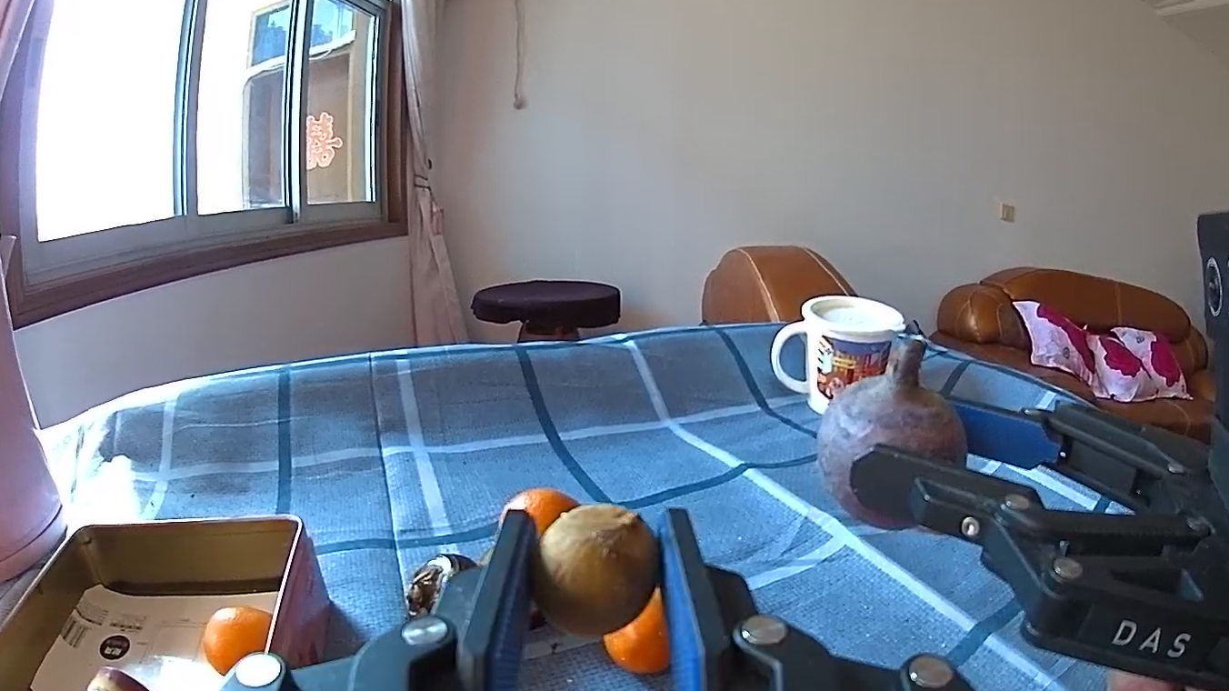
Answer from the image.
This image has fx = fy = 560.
If you cut out the white mug at (850, 335) and the small tan-brown round fruit at (598, 565) and pasted them in a row reversing their left-to-right order, which would be leftmost, the small tan-brown round fruit at (598, 565) or the white mug at (850, 335)?
the white mug
Hauling the small tan-brown round fruit at (598, 565) over to the orange at (234, 635), which side of the small tan-brown round fruit at (598, 565) is the leading side, left or right?
left
Would `dist(the small tan-brown round fruit at (598, 565)) < dist(the white mug at (850, 335))` evaluate to true, with dist measured from the camera?
yes
Suppose a robot must pull the orange at (234, 635), not push it, so it lines up with the image centre. Which side of the orange at (234, 635) should the gripper hold, left or right?
right
If this photo were printed and then turned round through a half circle, which side would the white mug at (850, 335) be on, right or left?
left
